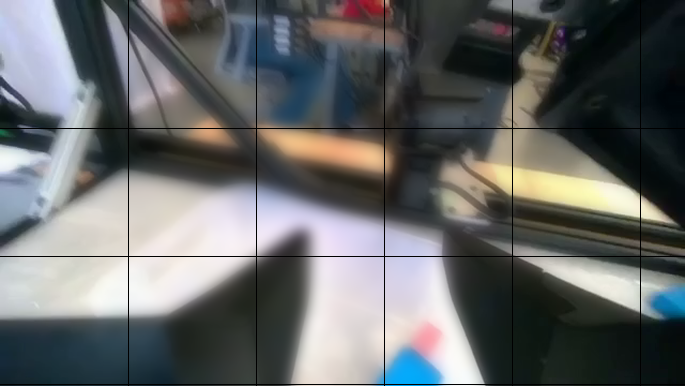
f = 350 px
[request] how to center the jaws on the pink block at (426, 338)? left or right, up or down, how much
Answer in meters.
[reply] 0.050 m right, then 0.128 m down
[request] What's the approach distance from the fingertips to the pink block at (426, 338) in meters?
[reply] 0.101 m
